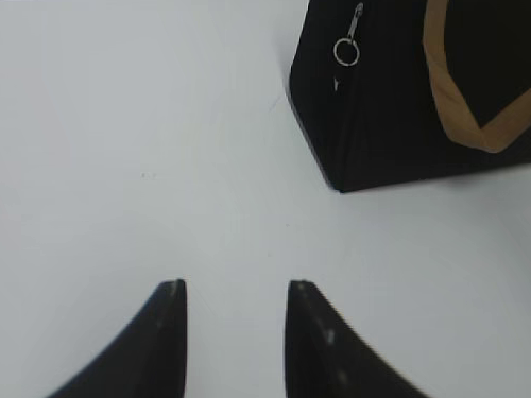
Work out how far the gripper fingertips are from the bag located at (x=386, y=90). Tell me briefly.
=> The gap between the jaw tips and the bag located at (x=386, y=90) is about 11.5 in.
